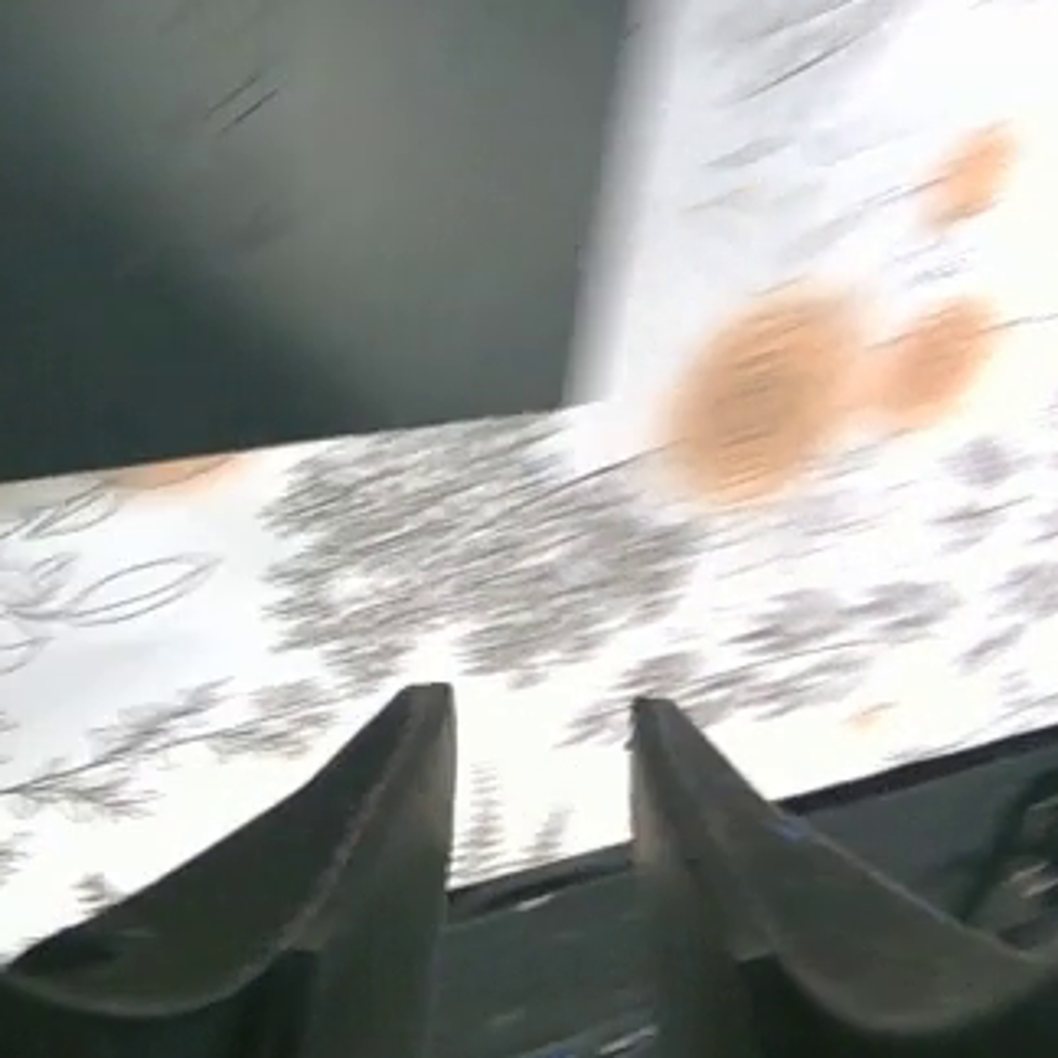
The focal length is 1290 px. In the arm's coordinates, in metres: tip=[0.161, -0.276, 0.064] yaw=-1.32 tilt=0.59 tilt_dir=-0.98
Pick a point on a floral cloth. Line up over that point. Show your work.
Floral cloth: pixel (1056, 99)
Spot straight below the gripper: (331, 478)
Offset right in the picture: about 0.137 m
Offset up in the picture: about 0.032 m
Picture right, in the arm's axes = (cos(yaw), sin(yaw)) = (cos(-1.32), sin(-1.32)) = (0.248, -0.969)
Picture up, in the arm's axes = (-sin(yaw), cos(yaw)) = (0.969, 0.248)
Move = offset right * picture right + offset up * picture up = 0.137 * (0.248, -0.969) + 0.032 * (0.969, 0.248) = (0.065, -0.125) m
New position = tip + move = (0.161, -0.276) + (0.065, -0.125) = (0.226, -0.401) m
Distance to move = sqrt(0.065^2 + (-0.125)^2) = 0.141 m
Lined up before moving (within 0.02 m)? 0.141 >= 0.02, so no
